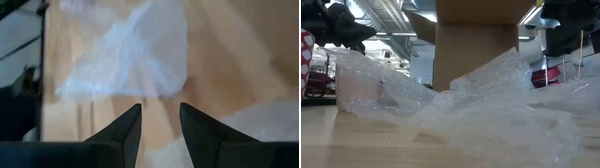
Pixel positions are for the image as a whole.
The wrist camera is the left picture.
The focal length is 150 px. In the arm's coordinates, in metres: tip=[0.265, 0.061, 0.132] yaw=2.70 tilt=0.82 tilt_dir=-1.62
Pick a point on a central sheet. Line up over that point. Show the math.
Central sheet: at (156, 60)
Going straight down, the gripper lands at: (190, 127)
Error right in the image ≈ -0.051 m
Error up in the image ≈ 0.124 m
Image right, in the arm's axes = (cos(yaw), sin(yaw)) = (cos(2.70), sin(2.70)) = (-0.904, 0.427)
Image up, in the arm's axes = (-sin(yaw), cos(yaw)) = (-0.427, -0.904)
Move = error right × image right + error up × image up = -0.051 × (-0.904, 0.427) + 0.124 × (-0.427, -0.904) = (-0.007, -0.134) m
New position = tip + move = (0.265, 0.061) + (-0.007, -0.134) = (0.258, -0.073) m
Length of the move = √((-0.007)² + (-0.134)²) = 0.134 m
Lined up before the move (within 0.02 m)? 0.134 ≥ 0.02, so no
